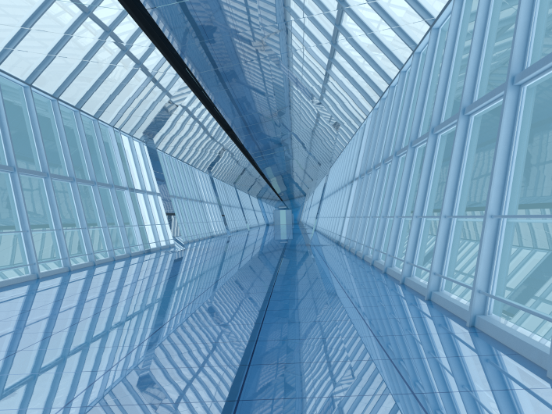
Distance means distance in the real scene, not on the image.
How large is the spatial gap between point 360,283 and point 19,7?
6435mm

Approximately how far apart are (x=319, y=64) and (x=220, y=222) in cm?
3124

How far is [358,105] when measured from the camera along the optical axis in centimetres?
2088

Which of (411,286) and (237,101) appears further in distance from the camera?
(237,101)

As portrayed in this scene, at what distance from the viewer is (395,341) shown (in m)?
5.88

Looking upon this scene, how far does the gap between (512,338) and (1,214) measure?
3031 centimetres

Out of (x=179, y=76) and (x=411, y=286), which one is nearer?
(x=411, y=286)

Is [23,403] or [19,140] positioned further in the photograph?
[19,140]

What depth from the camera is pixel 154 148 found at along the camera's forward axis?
26.8 metres

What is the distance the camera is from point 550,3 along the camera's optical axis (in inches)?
1261

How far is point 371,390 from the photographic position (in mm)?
4355

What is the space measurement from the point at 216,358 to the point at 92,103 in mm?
14294

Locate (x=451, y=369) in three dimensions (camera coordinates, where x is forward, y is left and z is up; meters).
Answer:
(4.82, -1.16, -1.02)

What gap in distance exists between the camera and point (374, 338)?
6.06 meters

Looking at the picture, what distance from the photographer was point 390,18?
36.4 feet

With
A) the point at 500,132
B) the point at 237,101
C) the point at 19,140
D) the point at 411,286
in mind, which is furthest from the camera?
the point at 19,140

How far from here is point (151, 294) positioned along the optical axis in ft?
34.1

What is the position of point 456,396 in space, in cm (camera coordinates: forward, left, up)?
(414, -102, -102)

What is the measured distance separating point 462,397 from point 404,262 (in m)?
6.38

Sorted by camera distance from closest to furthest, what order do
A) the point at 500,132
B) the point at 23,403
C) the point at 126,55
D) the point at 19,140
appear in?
the point at 23,403, the point at 500,132, the point at 126,55, the point at 19,140

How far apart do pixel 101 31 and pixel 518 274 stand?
1871 cm

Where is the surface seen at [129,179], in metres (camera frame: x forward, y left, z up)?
(41.83, 8.95, 1.75)

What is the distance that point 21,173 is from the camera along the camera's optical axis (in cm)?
1508
